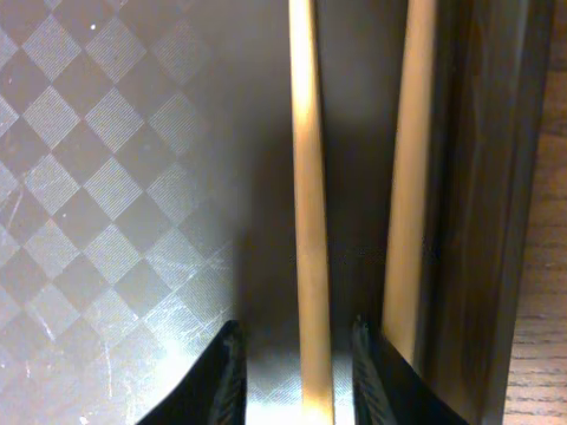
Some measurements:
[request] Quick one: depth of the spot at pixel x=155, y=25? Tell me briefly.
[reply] It's 9.9 cm away.
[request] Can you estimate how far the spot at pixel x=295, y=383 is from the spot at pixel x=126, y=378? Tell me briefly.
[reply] Close to 4.8 cm.
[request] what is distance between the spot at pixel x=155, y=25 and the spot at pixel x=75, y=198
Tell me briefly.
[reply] Around 5.1 cm.
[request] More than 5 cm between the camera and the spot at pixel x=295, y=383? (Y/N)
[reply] Y.
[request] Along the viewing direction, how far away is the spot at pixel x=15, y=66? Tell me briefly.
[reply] 10.6 cm.
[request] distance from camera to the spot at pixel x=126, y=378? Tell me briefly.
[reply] 10.9 cm from the camera.
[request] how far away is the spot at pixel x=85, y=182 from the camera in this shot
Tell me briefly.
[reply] The spot at pixel x=85, y=182 sits about 10.6 cm away.
